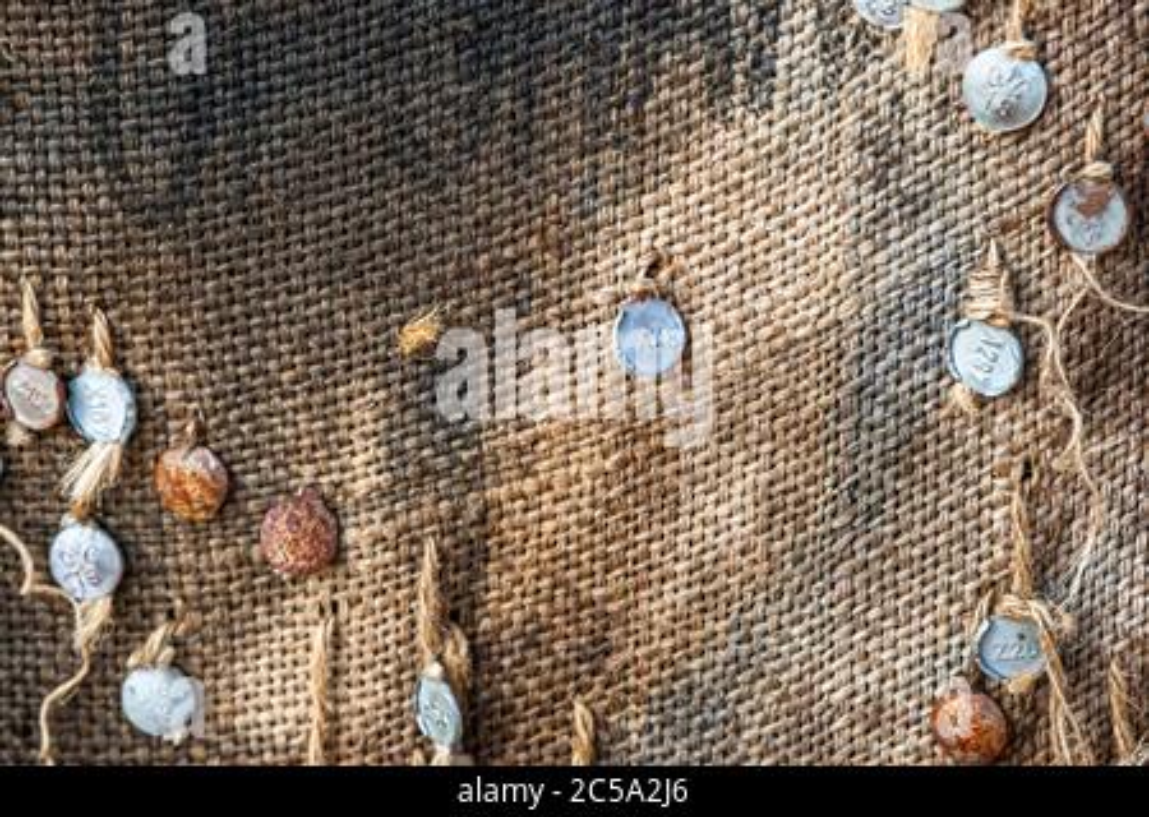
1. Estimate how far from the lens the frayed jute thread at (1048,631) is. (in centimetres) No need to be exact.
36
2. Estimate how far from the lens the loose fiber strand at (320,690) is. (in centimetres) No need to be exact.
37
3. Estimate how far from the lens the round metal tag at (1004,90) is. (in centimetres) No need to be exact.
35
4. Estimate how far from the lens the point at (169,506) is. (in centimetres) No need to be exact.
37
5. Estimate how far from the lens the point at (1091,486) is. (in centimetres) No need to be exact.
36
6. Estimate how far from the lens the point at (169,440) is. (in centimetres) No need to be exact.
37
